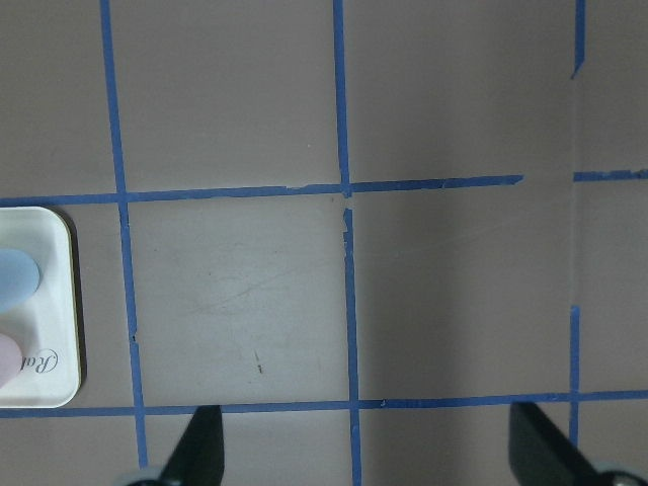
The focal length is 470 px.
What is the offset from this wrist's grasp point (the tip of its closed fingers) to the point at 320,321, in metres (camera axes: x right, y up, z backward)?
(-0.021, -0.028, -0.352)

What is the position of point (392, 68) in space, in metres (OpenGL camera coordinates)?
(0.066, 0.179, -0.482)

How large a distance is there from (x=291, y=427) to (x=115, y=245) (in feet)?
0.92

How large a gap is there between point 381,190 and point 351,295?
0.383ft

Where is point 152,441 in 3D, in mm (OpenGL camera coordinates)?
(-201, -228, -533)

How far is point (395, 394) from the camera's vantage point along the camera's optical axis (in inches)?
20.45

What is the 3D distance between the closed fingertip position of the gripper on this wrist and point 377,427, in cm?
39.5

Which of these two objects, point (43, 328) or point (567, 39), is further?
point (43, 328)

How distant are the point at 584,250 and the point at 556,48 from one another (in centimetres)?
21.2

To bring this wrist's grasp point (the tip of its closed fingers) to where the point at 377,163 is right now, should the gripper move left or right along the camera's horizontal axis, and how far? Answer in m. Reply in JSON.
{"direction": "right", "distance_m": 0.039}

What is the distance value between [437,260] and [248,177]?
0.724 ft

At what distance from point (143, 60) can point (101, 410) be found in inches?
15.30

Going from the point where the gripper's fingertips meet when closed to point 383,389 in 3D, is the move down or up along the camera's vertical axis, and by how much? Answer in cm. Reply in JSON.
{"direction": "down", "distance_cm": 10.5}

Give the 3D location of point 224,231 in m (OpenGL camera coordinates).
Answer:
(-0.112, 0.012, -0.505)

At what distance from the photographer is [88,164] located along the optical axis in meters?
0.50

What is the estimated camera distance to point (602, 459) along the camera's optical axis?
1.709 ft

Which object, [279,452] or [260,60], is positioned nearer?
[260,60]

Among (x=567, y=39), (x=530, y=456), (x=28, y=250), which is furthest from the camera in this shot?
(x=28, y=250)

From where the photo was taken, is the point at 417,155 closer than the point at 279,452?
Yes

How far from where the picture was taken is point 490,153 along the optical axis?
1.603 feet

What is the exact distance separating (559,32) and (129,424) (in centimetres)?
62.7

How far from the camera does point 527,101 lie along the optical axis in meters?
0.48

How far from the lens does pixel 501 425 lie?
1.706 feet

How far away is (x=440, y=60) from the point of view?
480 millimetres

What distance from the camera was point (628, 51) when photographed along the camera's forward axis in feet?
1.56

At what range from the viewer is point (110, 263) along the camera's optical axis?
1.679 feet

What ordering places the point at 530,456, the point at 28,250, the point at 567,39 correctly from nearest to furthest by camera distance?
1. the point at 530,456
2. the point at 567,39
3. the point at 28,250
